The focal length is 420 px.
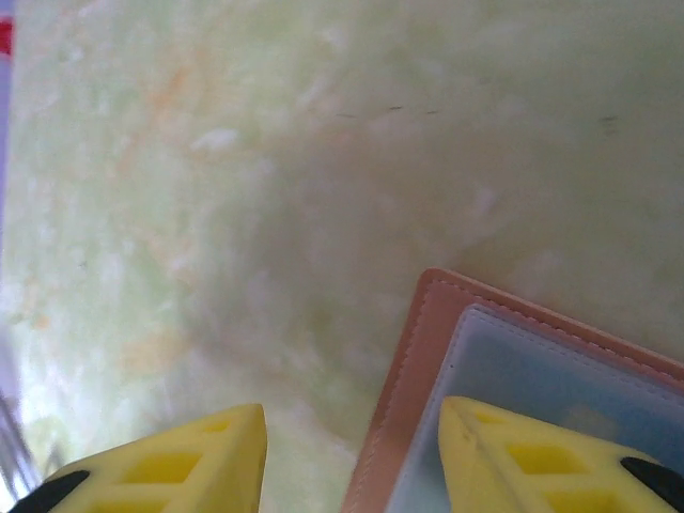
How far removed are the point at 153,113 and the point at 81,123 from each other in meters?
0.088

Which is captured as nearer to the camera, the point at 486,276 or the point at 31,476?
the point at 486,276

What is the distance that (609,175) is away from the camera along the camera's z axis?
8.1cm

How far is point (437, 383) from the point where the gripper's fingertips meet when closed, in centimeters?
2.4

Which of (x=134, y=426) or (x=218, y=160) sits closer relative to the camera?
(x=218, y=160)

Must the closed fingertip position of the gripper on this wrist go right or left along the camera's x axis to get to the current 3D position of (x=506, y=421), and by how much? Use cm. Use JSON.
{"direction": "right", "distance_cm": 2.8}

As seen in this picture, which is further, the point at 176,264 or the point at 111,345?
the point at 111,345

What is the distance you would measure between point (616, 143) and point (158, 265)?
0.180 m

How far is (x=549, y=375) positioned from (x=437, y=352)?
0.086 feet

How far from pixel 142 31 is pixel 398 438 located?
0.212 metres

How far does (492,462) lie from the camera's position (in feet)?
0.208

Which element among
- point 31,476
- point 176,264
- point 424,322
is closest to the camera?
point 424,322

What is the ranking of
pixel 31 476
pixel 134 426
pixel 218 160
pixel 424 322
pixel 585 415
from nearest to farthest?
pixel 585 415, pixel 424 322, pixel 218 160, pixel 134 426, pixel 31 476

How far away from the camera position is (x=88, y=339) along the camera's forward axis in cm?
24.7

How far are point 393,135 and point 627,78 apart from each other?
0.053 m

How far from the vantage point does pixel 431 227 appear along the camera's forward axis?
105mm

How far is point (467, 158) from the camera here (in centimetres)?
9.9

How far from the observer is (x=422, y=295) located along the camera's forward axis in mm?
107

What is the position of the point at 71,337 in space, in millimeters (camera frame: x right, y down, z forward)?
(-176, 51, 265)

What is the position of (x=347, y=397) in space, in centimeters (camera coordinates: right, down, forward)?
(0.1, 4.1, 12.3)

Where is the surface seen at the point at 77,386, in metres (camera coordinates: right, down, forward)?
(-0.169, 0.081, 0.260)

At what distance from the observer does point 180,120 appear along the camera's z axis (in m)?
0.178

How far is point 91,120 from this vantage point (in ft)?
0.779

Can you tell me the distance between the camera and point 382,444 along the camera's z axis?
11.5 cm

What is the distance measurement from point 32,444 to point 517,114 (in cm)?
40.5

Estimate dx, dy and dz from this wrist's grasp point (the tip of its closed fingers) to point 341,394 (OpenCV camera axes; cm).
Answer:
(-0.3, 0.5, 3.2)

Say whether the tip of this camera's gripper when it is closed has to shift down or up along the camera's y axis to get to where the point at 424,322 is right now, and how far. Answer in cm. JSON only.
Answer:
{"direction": "up", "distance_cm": 2.0}
